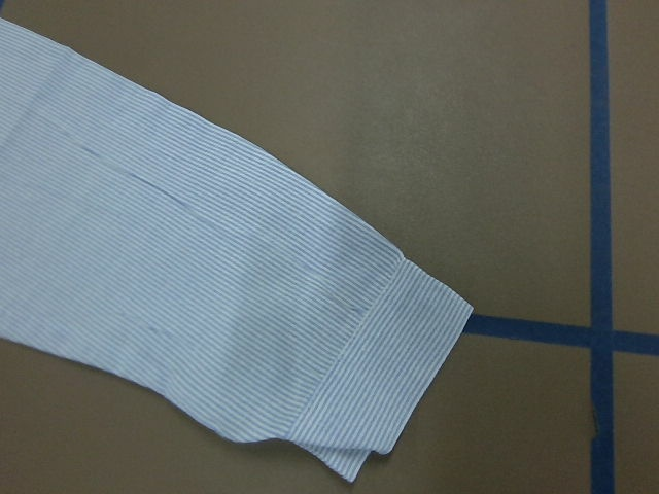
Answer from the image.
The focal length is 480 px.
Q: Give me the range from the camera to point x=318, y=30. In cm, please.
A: 30 cm or so.
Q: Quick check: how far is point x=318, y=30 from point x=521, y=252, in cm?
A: That's roughly 18 cm.
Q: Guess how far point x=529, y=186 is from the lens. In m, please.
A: Roughly 0.25 m.
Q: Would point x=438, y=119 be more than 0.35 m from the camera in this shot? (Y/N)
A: N.
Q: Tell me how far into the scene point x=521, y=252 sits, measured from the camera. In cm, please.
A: About 24 cm.
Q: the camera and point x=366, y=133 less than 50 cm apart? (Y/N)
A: Y.
